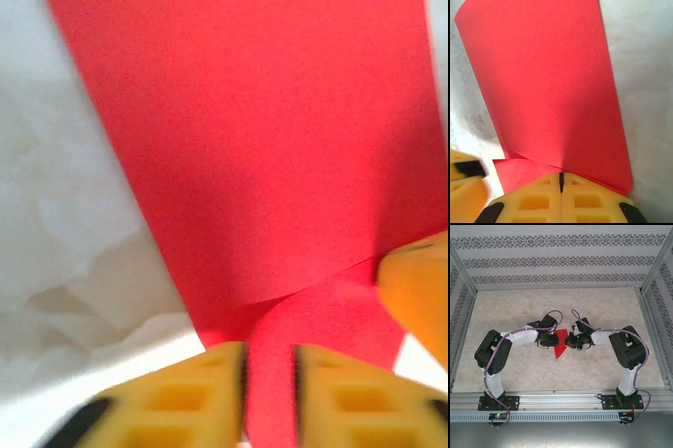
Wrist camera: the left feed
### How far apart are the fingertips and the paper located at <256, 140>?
about 5.8 centimetres

